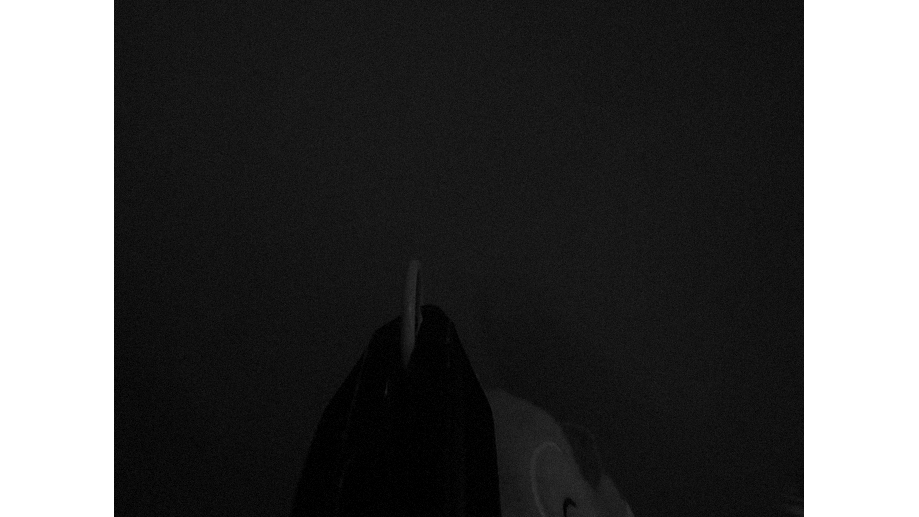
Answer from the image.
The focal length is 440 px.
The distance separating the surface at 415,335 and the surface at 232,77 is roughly 135 mm.
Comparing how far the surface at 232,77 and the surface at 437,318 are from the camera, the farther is the surface at 232,77.
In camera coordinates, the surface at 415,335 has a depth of 88 mm.
